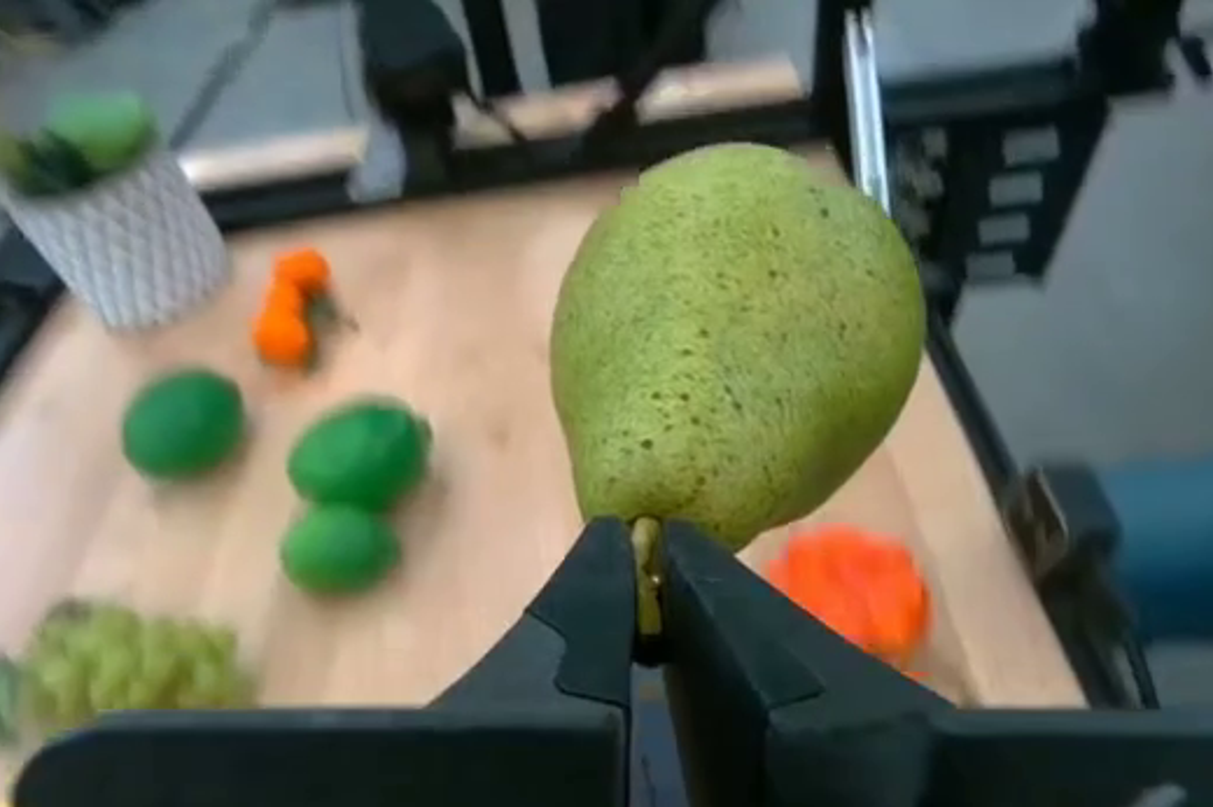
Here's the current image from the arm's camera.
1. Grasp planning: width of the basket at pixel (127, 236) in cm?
12.9cm
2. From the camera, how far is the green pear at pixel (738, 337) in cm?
12.7cm
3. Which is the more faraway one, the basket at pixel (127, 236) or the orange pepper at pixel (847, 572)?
the basket
